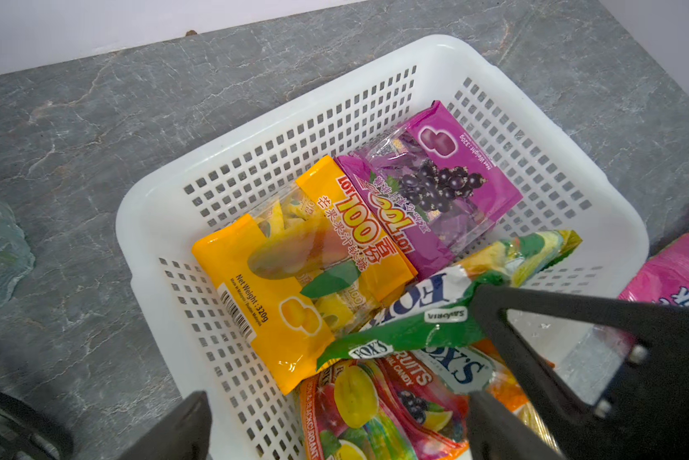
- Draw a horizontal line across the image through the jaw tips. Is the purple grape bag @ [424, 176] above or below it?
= above
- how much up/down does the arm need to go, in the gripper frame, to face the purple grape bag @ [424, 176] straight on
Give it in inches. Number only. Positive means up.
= 0.8
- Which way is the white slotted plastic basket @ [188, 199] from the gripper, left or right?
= left
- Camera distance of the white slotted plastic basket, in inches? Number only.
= 8.9
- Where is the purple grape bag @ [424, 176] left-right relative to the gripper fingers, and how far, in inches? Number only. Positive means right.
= 3.4
